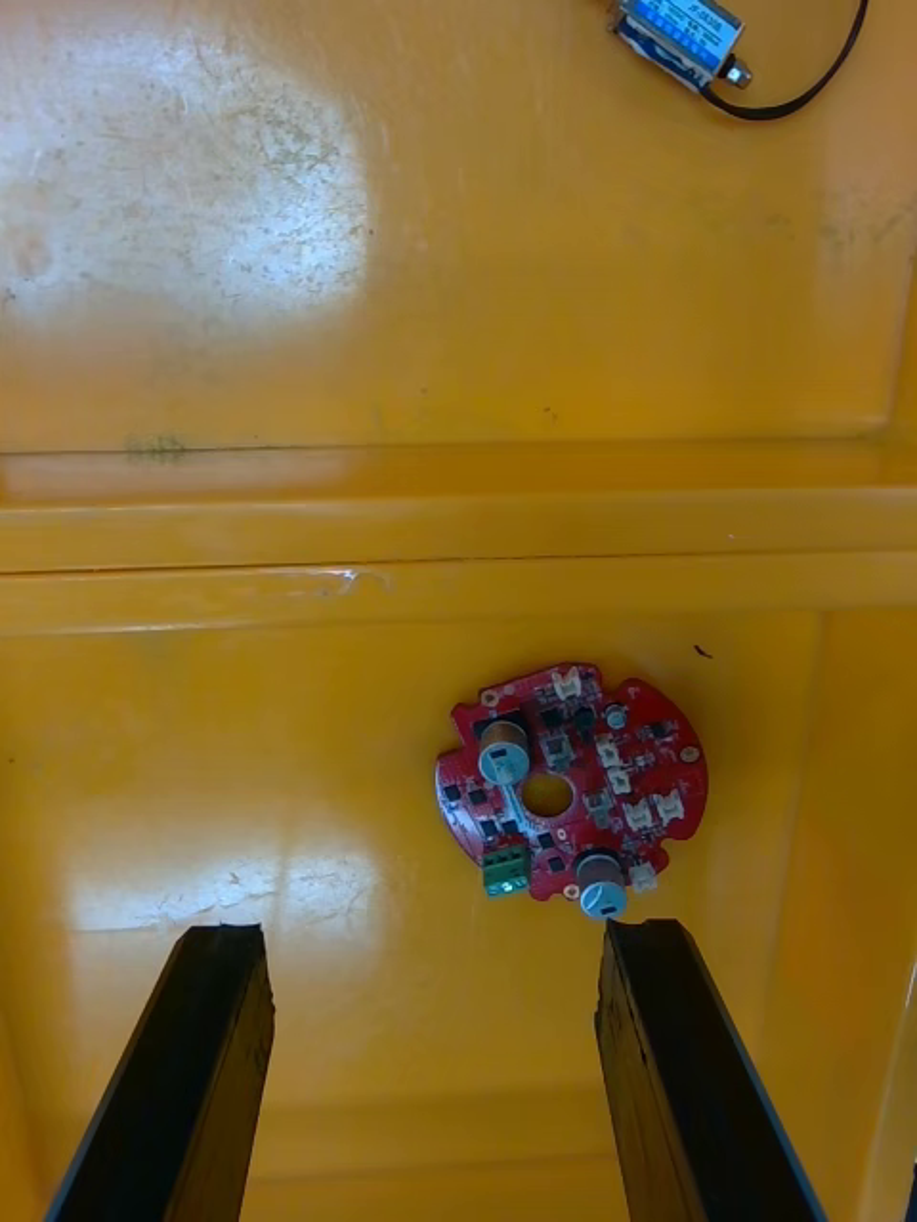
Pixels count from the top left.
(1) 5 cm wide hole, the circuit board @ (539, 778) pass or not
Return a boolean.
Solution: false
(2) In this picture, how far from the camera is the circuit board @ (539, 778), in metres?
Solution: 0.260 m
